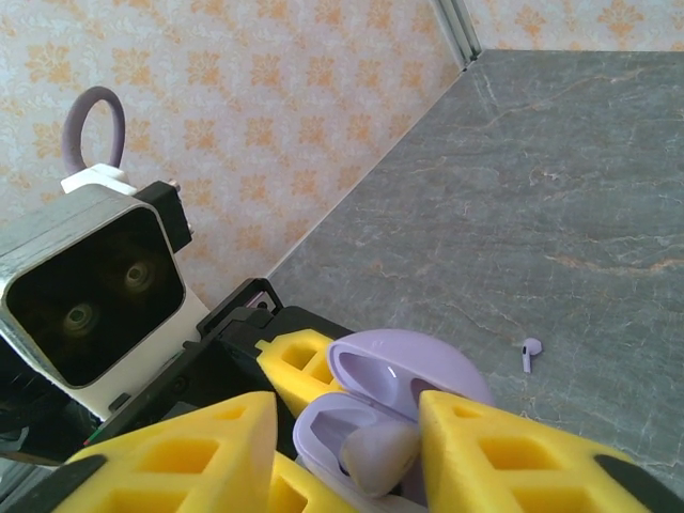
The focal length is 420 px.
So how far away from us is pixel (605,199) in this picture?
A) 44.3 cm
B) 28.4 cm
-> A
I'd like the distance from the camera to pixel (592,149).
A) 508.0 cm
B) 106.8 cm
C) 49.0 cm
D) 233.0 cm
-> C
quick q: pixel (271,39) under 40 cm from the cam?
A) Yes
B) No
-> B
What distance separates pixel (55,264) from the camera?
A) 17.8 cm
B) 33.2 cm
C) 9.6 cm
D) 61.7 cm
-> C
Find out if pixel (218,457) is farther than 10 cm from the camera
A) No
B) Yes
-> A
